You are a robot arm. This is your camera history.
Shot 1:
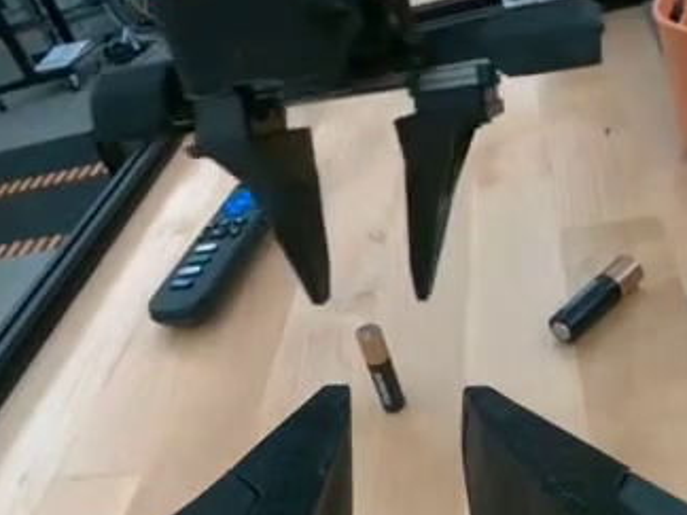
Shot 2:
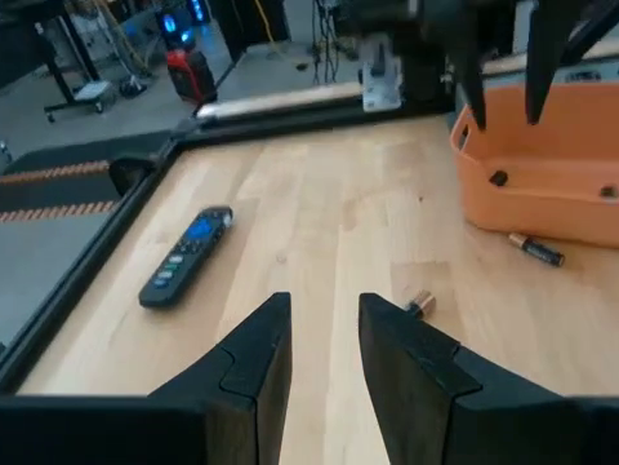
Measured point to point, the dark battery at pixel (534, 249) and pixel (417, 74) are 0.307m apart.
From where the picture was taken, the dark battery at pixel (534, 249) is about 0.331m away.
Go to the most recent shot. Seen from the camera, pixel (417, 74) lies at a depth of 0.544m.
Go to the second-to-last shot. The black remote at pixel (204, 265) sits 0.385m from the camera.
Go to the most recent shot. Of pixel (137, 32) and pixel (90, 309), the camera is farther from pixel (137, 32).
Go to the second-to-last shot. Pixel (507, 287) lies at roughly 0.323m from the camera.
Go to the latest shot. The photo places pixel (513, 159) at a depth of 0.425m.
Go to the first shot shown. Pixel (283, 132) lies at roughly 0.268m from the camera.
